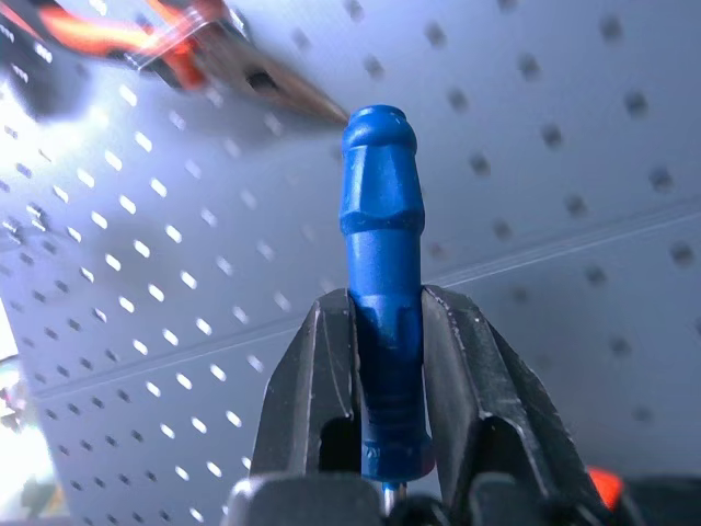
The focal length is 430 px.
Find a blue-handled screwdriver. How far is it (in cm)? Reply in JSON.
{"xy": [382, 219], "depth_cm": 9.5}
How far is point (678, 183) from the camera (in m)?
0.15
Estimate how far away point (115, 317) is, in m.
0.23
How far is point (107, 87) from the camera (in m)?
0.20
